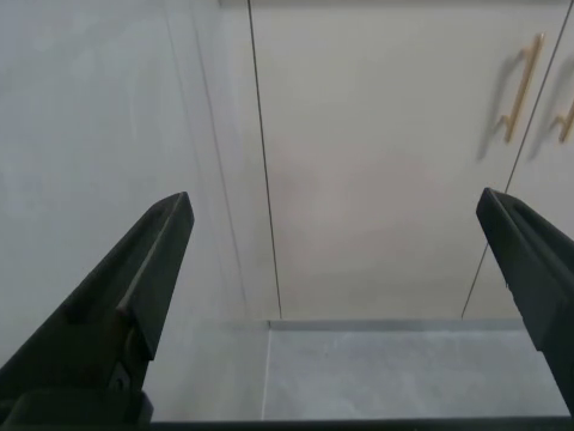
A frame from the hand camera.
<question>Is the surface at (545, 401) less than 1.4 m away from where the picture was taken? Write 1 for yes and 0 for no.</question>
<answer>1</answer>
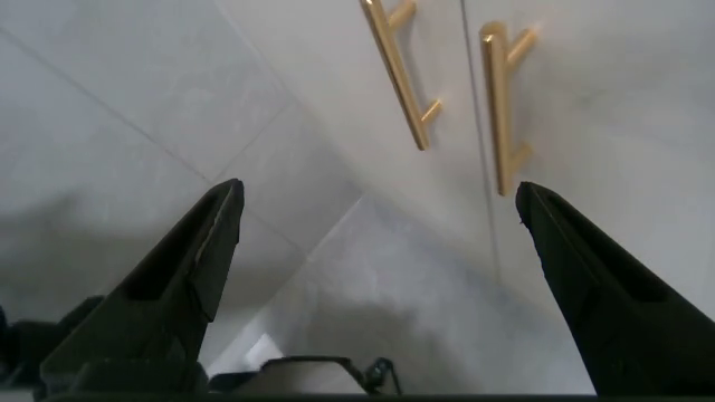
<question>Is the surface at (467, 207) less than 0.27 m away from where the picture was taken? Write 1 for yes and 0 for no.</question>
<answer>0</answer>
